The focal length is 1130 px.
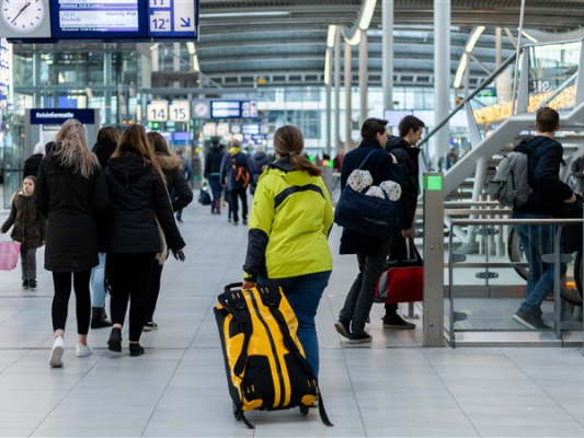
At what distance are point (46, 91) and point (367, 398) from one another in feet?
79.0

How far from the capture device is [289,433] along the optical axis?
569cm

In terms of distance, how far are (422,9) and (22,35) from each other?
32.7m

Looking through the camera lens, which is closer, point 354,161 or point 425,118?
point 354,161

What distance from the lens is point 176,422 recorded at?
5.88m

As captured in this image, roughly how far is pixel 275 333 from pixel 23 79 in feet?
81.2

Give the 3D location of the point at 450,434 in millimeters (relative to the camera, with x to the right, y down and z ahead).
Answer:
(784, 1062, 5613)

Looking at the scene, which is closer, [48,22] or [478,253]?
[478,253]

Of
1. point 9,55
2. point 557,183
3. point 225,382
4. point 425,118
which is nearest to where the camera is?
point 225,382

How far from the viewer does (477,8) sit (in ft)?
140

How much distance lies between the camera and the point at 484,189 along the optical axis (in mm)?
17384

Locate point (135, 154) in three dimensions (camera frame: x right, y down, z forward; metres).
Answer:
(-1.10, -0.45, 7.92)

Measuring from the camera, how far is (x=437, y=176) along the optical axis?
8.07 meters

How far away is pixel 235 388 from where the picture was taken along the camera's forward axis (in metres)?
5.84

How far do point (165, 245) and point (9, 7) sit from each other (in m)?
4.64

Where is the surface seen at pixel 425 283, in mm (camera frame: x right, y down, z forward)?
(965, 463, 8214)

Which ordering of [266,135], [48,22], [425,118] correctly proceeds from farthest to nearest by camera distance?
[266,135] > [425,118] > [48,22]

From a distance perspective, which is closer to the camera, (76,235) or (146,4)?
(76,235)

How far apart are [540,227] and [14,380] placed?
12.9 feet

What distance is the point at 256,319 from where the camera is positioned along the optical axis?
594cm

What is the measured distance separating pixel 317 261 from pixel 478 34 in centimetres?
6098

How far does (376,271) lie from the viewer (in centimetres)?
819

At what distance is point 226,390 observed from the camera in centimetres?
673
